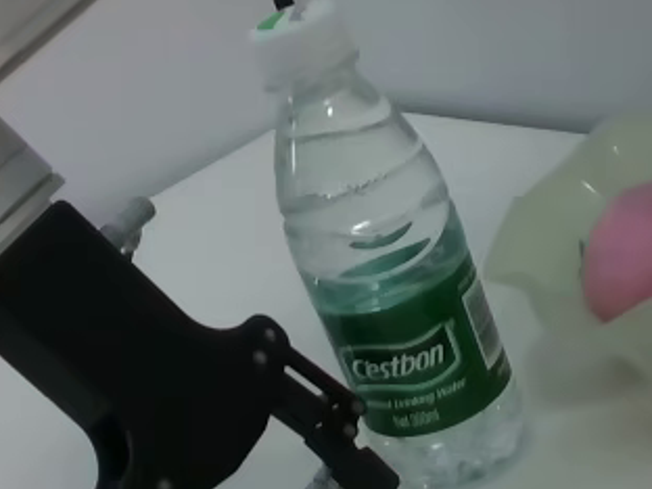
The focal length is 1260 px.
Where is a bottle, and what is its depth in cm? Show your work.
Pixel: (393, 278)
Edges: (283, 12), (474, 476)
Size in pixels = √((474 − 283)² + (476 − 12)²) = 502 px
True size ≈ 17.9 cm
Depth = focal length × true size / size in pixels = 1260 × 17.9 / 502 = 44.9 cm
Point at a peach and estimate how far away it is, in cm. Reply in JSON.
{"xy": [648, 245], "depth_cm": 46.6}
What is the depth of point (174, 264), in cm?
77.9
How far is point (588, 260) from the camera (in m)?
0.489
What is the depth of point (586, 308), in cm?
49.6
